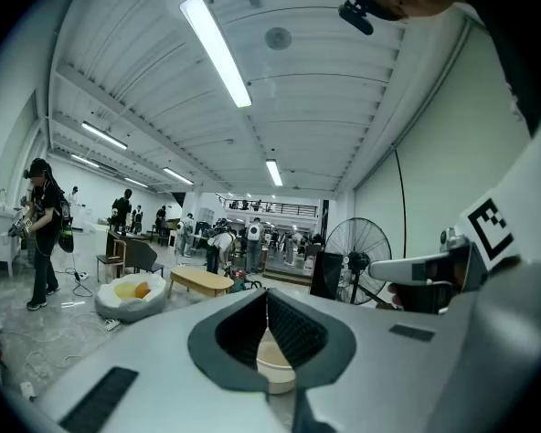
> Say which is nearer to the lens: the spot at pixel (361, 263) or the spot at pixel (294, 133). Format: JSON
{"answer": "spot at pixel (361, 263)"}
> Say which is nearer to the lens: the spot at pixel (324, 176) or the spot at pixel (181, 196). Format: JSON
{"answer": "spot at pixel (324, 176)"}
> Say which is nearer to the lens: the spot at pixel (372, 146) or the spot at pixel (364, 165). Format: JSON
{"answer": "spot at pixel (372, 146)"}
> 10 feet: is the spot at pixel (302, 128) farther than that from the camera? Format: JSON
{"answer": false}
